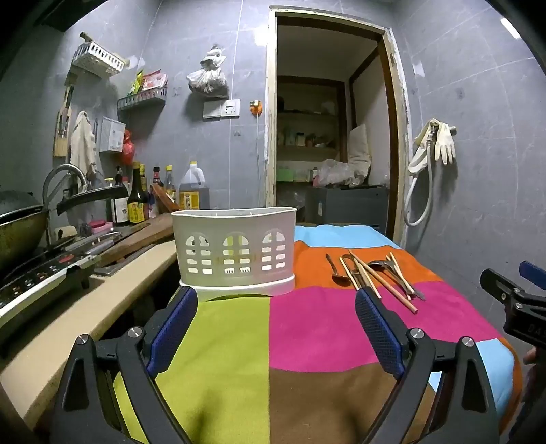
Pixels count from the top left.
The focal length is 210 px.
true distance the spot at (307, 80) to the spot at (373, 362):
249.4 centimeters
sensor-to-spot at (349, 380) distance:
14.7 centimeters
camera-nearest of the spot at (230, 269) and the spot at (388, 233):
the spot at (230, 269)
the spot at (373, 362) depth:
16.4 centimeters
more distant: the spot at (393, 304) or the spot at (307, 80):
the spot at (307, 80)
